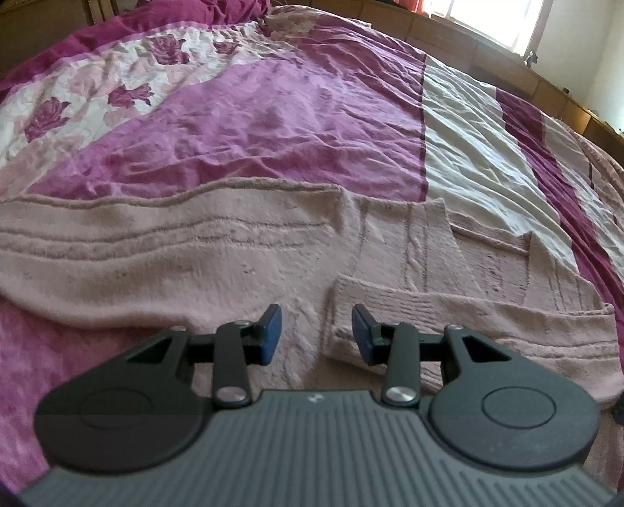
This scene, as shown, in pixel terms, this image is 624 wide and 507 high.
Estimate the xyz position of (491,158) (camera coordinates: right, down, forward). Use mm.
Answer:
(340, -155, 475)

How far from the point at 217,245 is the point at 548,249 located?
38.2cm

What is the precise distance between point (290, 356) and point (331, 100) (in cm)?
46.2

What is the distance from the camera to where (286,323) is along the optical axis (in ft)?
0.602

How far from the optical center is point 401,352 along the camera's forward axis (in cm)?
7.9

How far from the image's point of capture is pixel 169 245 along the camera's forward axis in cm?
19.4

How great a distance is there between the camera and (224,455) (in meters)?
0.040

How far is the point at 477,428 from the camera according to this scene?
43 millimetres

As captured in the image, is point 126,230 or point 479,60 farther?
point 479,60

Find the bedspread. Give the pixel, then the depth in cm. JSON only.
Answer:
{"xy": [273, 129], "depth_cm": 36.2}

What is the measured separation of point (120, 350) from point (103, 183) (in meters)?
0.187

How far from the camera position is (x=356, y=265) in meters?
0.237

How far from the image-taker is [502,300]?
0.241m

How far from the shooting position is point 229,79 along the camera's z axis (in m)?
0.473

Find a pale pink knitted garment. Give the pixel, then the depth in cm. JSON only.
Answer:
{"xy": [203, 265], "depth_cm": 19.2}

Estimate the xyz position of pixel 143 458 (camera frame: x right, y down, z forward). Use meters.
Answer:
(-0.032, 0.040, 0.034)

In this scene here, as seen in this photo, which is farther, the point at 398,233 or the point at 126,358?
the point at 398,233

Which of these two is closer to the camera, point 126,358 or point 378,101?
point 126,358

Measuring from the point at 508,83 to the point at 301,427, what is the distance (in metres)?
2.597
